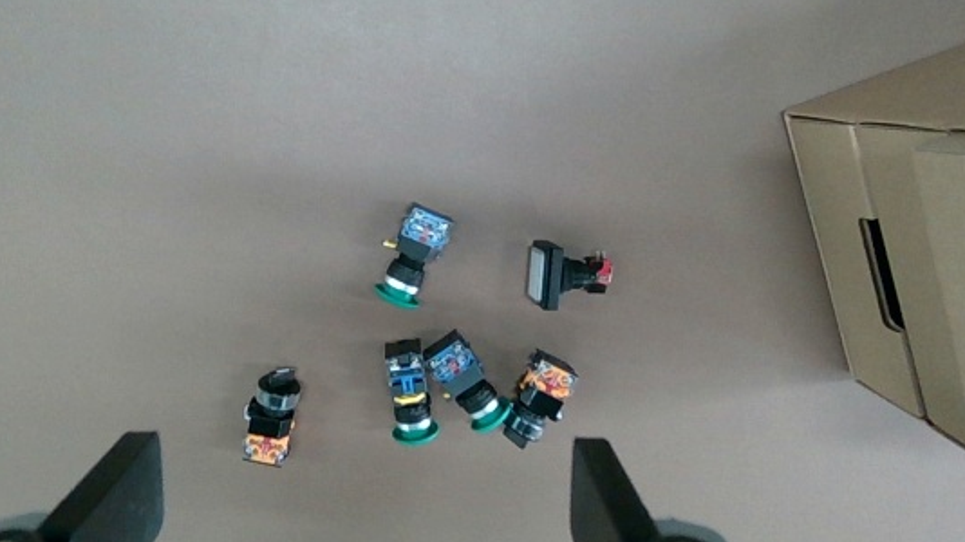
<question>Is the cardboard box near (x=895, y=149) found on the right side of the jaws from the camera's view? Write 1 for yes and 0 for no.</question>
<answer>1</answer>
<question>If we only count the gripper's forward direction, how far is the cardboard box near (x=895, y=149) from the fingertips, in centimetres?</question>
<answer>28.0 centimeters</answer>
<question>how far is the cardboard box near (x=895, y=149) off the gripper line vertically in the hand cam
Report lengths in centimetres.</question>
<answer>up 5.8 centimeters</answer>
